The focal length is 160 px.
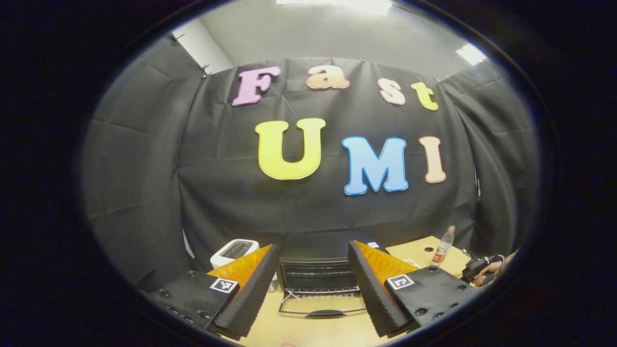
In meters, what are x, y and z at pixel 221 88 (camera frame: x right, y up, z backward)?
(-0.568, 0.653, -0.735)

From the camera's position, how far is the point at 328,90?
2.440 ft

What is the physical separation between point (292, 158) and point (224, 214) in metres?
0.494

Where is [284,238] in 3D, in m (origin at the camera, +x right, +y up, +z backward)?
(-0.127, -0.363, -0.734)

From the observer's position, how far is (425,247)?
58.1 centimetres

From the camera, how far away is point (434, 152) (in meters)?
0.703

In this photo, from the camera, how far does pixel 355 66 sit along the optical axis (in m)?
0.747

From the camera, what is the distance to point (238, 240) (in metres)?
0.578

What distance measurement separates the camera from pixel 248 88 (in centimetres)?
76.1

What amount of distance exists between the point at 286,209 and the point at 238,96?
811mm

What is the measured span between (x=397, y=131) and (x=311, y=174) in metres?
0.555

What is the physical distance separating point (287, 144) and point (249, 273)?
711 mm

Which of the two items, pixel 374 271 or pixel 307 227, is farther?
pixel 307 227

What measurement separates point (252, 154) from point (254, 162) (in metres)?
0.048

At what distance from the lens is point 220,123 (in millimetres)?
728

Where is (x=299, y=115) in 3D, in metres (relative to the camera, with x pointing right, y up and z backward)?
(-0.047, 0.361, -0.748)

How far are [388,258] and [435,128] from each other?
1.081 meters

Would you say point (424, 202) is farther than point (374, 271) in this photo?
Yes

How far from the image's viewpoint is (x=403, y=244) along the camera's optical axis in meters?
0.701

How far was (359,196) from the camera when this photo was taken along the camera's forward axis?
0.728 meters
